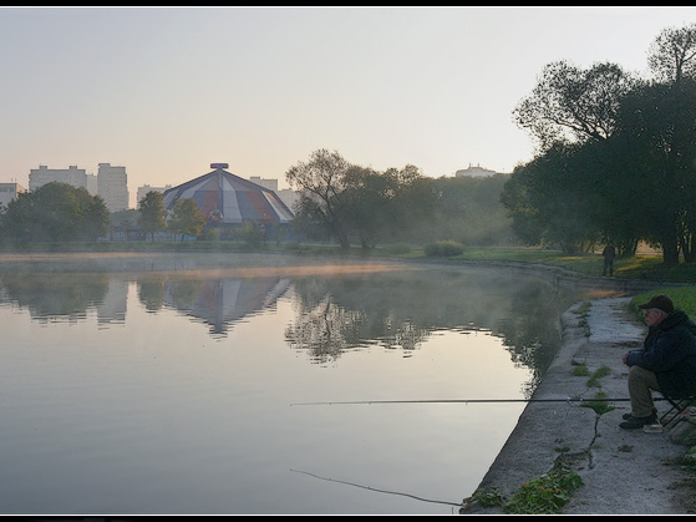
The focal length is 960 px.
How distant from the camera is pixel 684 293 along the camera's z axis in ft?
75.4

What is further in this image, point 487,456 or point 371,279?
point 371,279

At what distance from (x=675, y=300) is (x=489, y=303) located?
5843 millimetres

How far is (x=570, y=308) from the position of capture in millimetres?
21950

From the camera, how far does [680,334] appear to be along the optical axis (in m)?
8.38

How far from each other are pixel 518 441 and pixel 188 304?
1738 cm

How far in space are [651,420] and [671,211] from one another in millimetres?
25227

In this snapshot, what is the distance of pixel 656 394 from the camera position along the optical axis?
32.2ft

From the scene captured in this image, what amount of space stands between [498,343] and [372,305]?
755cm

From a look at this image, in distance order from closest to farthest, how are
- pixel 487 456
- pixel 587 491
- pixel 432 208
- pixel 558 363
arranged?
pixel 587 491 < pixel 487 456 < pixel 558 363 < pixel 432 208

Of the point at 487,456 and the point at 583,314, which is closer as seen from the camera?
the point at 487,456

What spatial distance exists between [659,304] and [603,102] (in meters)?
27.5

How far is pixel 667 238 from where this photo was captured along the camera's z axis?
110 feet

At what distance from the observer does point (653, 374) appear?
8590mm

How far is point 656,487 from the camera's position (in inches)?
264

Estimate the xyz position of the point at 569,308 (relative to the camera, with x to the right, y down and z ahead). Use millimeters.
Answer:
(4999, 1074, 22299)

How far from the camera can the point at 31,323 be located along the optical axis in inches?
739

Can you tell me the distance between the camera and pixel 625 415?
28.7ft

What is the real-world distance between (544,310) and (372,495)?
17265 mm

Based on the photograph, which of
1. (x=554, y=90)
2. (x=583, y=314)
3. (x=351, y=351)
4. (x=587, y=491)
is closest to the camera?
(x=587, y=491)

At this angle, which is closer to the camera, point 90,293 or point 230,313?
point 230,313

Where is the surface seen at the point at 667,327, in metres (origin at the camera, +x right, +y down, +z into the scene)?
(2.75, 0.57, 8.56)

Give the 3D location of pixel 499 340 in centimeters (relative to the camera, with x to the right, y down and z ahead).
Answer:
(268, 142, 1738)
